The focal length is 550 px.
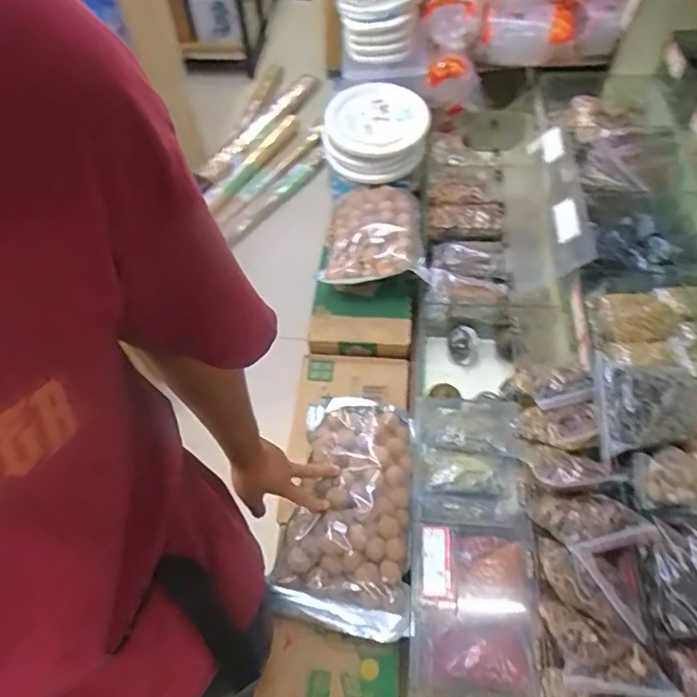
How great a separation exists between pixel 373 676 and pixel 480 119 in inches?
50.31

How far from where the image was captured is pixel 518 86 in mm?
1402

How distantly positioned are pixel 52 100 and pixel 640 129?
4.068 feet

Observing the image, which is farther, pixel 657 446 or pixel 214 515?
pixel 657 446

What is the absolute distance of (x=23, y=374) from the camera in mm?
232

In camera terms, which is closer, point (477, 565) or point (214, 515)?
point (214, 515)

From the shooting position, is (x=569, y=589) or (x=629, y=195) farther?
(x=629, y=195)

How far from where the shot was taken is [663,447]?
719mm

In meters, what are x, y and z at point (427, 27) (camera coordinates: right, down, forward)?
(0.193, -0.789, 1.348)

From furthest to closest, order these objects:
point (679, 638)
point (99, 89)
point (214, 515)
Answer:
point (679, 638), point (214, 515), point (99, 89)

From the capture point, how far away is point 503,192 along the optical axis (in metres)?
1.20

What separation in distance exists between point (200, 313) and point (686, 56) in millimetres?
1211

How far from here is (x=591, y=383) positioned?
0.77 m

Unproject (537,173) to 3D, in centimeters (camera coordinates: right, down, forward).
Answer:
(39.2, -36.3, 113.9)

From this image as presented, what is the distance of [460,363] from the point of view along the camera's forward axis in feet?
3.46

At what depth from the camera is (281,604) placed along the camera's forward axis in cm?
75.3

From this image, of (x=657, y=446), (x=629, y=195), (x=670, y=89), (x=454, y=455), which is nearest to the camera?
(x=657, y=446)

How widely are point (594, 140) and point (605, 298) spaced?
42.6cm

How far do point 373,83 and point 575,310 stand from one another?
0.73 m

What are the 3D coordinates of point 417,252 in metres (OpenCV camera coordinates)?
(0.135, -0.188, 1.075)

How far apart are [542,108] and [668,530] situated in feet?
3.24

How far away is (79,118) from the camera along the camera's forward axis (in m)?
0.24

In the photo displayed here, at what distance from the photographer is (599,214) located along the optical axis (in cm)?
110.9
